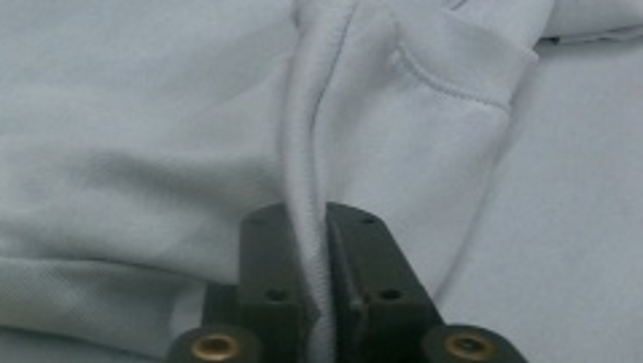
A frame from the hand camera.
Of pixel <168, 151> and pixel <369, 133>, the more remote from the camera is pixel <369, 133>.
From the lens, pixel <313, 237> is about 9.8 centimetres away.
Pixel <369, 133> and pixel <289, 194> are 5.7 centimetres apart.
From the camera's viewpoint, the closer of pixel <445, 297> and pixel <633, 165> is pixel <445, 297>.
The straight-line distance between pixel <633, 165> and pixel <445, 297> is 9.7 centimetres.
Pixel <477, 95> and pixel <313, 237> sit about 10.6 centimetres from each other.
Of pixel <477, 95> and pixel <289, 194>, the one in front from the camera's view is pixel <289, 194>.
